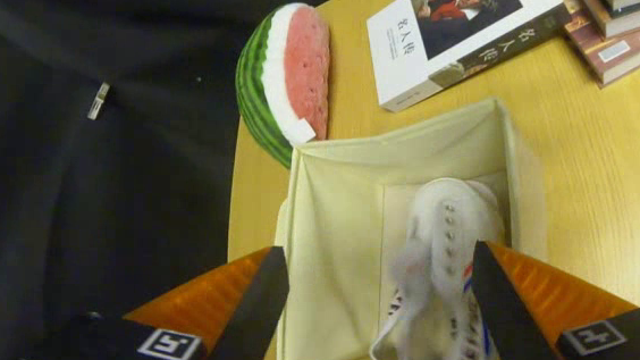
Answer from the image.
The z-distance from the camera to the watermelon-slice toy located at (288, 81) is 49.6 cm.
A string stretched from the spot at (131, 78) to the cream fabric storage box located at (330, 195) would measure 82.0 cm.
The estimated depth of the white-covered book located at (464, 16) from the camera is 38.3 cm.
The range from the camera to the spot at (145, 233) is 91.2 cm.
